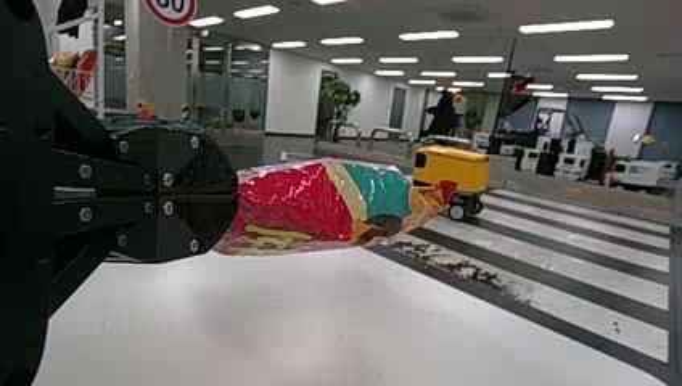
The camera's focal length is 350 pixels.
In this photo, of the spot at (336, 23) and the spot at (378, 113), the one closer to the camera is the spot at (336, 23).
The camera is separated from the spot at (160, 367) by 0.30 m.
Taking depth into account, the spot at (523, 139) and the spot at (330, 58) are 5.62 m apart.
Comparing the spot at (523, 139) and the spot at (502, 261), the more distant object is the spot at (523, 139).
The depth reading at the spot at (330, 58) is 9.71 m.
